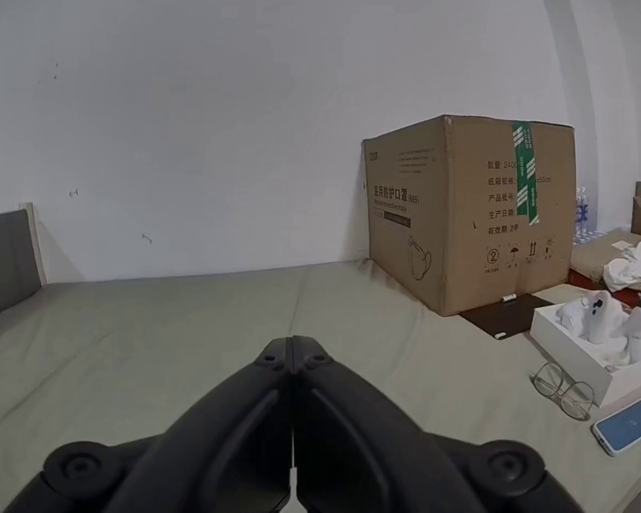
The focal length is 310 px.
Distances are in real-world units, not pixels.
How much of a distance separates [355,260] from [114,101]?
1.213 m

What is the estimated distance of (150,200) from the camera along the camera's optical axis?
108.7 centimetres

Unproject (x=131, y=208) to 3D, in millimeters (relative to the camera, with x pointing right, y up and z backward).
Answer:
(-762, 177, -1078)

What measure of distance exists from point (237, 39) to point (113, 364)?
3.933 feet

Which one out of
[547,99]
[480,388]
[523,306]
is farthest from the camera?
[547,99]

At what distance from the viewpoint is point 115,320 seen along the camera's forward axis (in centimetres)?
75.8

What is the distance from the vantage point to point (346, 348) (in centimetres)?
64.8

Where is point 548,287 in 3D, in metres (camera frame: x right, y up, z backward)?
(0.721, -0.122, -0.812)

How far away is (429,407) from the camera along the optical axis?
1.488ft

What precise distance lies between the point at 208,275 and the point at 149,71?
875mm

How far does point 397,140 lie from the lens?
35.09 inches

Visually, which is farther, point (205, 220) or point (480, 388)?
point (205, 220)

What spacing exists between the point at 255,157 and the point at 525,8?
1801 mm

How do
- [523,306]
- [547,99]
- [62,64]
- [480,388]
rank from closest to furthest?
1. [480,388]
2. [523,306]
3. [62,64]
4. [547,99]

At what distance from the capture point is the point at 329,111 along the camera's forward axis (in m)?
1.136

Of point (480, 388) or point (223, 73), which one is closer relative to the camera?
point (480, 388)

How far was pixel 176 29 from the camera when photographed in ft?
3.008

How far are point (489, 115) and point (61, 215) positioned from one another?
205.3 cm

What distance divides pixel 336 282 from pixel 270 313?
295 millimetres

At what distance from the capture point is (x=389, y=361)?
592 millimetres

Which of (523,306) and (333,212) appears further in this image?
(333,212)

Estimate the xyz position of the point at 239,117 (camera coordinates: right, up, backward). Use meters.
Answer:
(-0.309, 0.532, -1.076)

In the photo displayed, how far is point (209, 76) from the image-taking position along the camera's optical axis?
1.006 metres
